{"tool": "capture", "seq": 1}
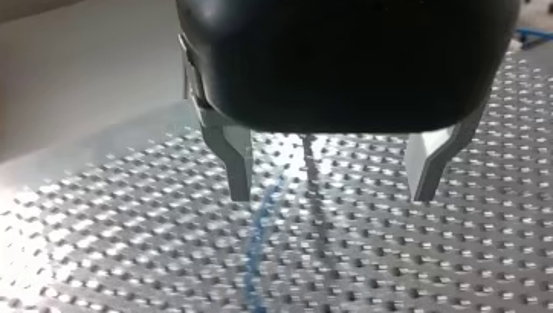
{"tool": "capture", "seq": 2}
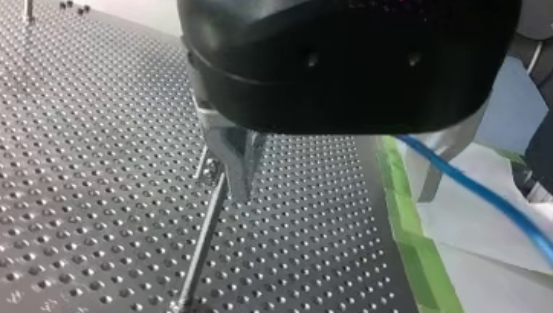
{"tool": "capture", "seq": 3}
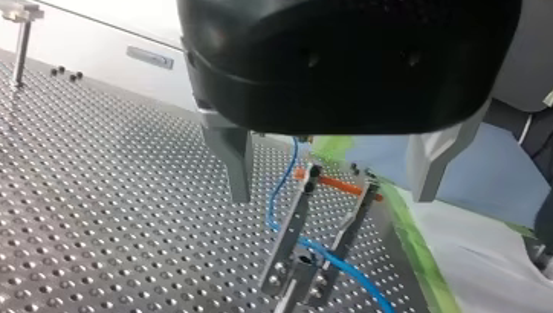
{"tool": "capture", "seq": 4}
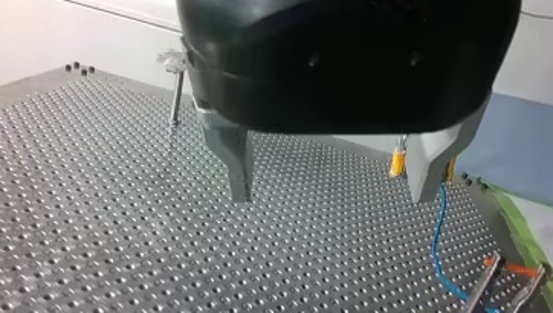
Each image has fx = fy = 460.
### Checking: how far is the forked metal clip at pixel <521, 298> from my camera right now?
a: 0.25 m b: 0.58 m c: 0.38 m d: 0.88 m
a: 0.25 m

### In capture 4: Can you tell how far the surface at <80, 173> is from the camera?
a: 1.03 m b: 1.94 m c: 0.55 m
c: 0.55 m

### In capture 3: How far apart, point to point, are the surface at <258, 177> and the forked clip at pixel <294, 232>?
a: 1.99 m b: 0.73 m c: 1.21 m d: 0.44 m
d: 0.44 m

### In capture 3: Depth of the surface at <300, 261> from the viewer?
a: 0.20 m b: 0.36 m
a: 0.20 m

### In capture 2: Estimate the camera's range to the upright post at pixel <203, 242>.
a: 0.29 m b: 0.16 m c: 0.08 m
a: 0.29 m

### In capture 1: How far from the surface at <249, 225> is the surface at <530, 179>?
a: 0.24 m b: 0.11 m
a: 0.24 m

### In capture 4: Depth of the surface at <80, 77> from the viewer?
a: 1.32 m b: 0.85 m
b: 0.85 m

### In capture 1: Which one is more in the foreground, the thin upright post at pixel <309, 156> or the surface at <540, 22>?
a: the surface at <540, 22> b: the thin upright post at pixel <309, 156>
b: the thin upright post at pixel <309, 156>

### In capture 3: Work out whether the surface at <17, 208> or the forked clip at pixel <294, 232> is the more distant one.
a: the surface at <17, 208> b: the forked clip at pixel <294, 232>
a: the surface at <17, 208>

